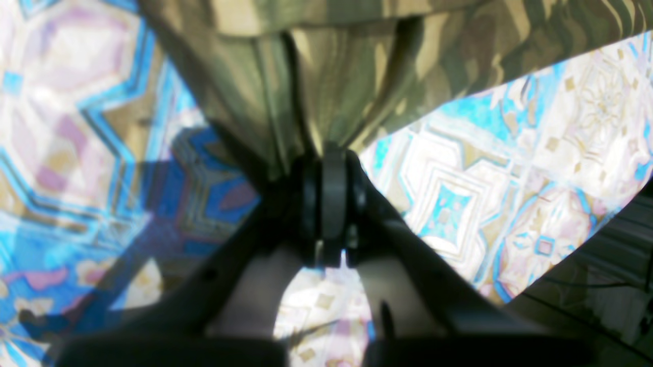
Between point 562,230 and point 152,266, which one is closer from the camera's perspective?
point 152,266

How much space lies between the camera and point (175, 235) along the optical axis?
11.8 cm

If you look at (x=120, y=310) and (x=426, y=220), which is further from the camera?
(x=426, y=220)

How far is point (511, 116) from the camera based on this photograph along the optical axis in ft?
0.536

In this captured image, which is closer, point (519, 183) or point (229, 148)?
point (229, 148)

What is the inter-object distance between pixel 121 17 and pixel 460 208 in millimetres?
183

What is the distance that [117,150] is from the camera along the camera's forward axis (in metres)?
0.102

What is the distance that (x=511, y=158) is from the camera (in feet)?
0.564

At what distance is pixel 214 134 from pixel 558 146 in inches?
8.30

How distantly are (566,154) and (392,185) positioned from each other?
0.135 meters

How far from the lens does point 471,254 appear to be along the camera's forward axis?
0.595ft

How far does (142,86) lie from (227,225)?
0.063 meters

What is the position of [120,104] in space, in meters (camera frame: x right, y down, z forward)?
(-0.076, -0.030, 0.099)

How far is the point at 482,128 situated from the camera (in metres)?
0.159

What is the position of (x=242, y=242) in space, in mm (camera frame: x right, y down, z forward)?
(-23, 14, 72)

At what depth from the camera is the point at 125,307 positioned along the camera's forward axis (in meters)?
0.119

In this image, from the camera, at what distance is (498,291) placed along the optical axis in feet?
0.651

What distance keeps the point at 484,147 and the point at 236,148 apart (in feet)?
0.454

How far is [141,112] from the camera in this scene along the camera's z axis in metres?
0.102

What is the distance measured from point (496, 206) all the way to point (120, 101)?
203 millimetres

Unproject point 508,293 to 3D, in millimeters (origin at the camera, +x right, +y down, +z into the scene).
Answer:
(130, 79, 203)
